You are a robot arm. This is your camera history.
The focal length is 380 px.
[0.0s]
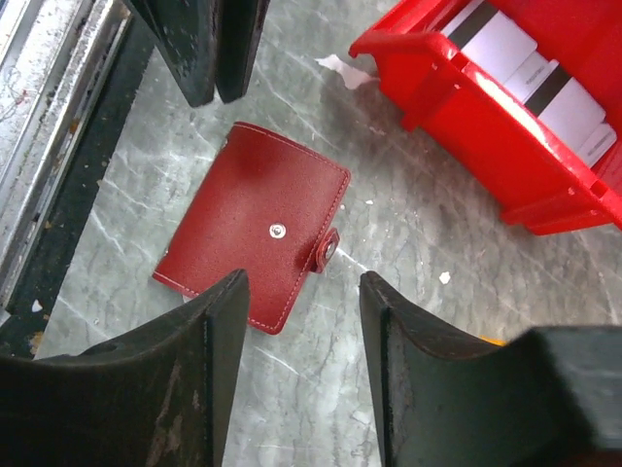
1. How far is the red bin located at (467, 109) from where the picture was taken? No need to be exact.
8 inches
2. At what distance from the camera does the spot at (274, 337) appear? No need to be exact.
9 inches
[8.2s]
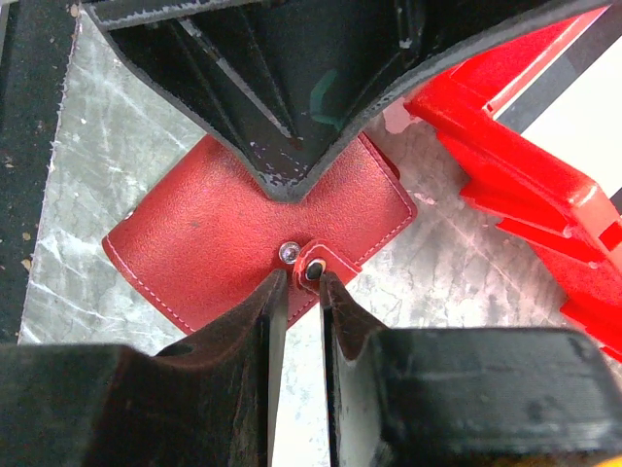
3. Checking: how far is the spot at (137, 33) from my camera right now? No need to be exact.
3 inches
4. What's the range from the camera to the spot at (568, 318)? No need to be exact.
8 inches
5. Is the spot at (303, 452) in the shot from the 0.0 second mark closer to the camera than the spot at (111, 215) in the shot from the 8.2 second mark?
no
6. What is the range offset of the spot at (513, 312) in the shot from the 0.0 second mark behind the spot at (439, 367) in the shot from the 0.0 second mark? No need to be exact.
8 inches
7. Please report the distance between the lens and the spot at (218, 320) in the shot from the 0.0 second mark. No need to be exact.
4 inches
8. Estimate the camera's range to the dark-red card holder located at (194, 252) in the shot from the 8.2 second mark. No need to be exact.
6 inches
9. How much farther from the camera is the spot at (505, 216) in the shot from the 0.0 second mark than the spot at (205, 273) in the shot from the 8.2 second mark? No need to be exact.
4 inches
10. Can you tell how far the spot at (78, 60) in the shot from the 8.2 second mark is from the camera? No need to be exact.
6 inches
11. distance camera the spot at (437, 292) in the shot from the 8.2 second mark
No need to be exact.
7 inches
